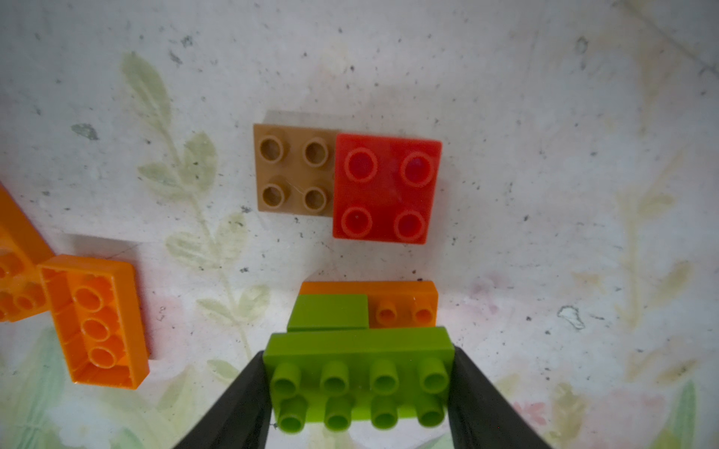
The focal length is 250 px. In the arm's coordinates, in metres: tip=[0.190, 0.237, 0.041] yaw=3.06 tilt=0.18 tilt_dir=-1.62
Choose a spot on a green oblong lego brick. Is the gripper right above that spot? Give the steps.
Green oblong lego brick: pixel (358, 373)
Going straight down, the gripper lands at: (357, 363)
Offset right in the image ≈ 0.001 m
Offset up in the image ≈ 0.005 m (measured in the arm's xy plane; from this camera angle, the point appears below the landing spot)
Image right, in the arm's axes = (cos(yaw), sin(yaw)) = (cos(3.06), sin(3.06)) = (-0.997, 0.082)
Image up, in the arm's axes = (-sin(yaw), cos(yaw)) = (-0.082, -0.997)
Move = offset right × image right + offset up × image up = 0.001 × (-0.997, 0.082) + 0.005 × (-0.082, -0.997) = (-0.001, -0.005) m
Goal = tip + move = (0.190, 0.237) + (-0.001, -0.005) = (0.189, 0.232) m
Length of the move = √((-0.001)² + (-0.005)²) = 0.005 m
Lined up (within 0.02 m)? 0.005 < 0.02, so yes
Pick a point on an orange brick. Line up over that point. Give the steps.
Orange brick: pixel (404, 299)
Going straight down, the gripper lands at: (357, 363)
Offset right in the image ≈ 0.021 m
Offset up in the image ≈ 0.011 m
Image right, in the arm's axes = (cos(yaw), sin(yaw)) = (cos(3.06), sin(3.06)) = (-0.997, 0.082)
Image up, in the arm's axes = (-sin(yaw), cos(yaw)) = (-0.082, -0.997)
Move = offset right × image right + offset up × image up = 0.021 × (-0.997, 0.082) + 0.011 × (-0.082, -0.997) = (-0.022, -0.009) m
Goal = tip + move = (0.190, 0.237) + (-0.022, -0.009) = (0.168, 0.228) m
Length of the move = √((-0.022)² + (-0.009)²) = 0.024 m
Lined up before moving (within 0.02 m)? 0.024 ≥ 0.02, so no
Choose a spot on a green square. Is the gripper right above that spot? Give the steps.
Green square: pixel (328, 310)
Going straight down, the gripper lands at: (357, 363)
Offset right in the image ≈ -0.012 m
Offset up in the image ≈ 0.013 m
Image right, in the arm's axes = (cos(yaw), sin(yaw)) = (cos(3.06), sin(3.06)) = (-0.997, 0.082)
Image up, in the arm's axes = (-sin(yaw), cos(yaw)) = (-0.082, -0.997)
Move = offset right × image right + offset up × image up = -0.012 × (-0.997, 0.082) + 0.013 × (-0.082, -0.997) = (0.011, -0.014) m
Goal = tip + move = (0.190, 0.237) + (0.011, -0.014) = (0.201, 0.223) m
Length of the move = √(0.011² + (-0.014)²) = 0.018 m
Lined up (within 0.02 m)? 0.018 < 0.02, so yes
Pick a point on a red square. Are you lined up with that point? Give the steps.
Red square: pixel (387, 188)
Going straight down, the gripper lands at: (357, 363)
Offset right in the image ≈ 0.008 m
Offset up in the image ≈ 0.062 m
Image right, in the arm's axes = (cos(yaw), sin(yaw)) = (cos(3.06), sin(3.06)) = (-0.997, 0.082)
Image up, in the arm's axes = (-sin(yaw), cos(yaw)) = (-0.082, -0.997)
Move = offset right × image right + offset up × image up = 0.008 × (-0.997, 0.082) + 0.062 × (-0.082, -0.997) = (-0.013, -0.061) m
Goal = tip + move = (0.190, 0.237) + (-0.013, -0.061) = (0.177, 0.176) m
Length of the move = √((-0.013)² + (-0.061)²) = 0.062 m
Lined up (within 0.02 m)? 0.062 ≥ 0.02, so no
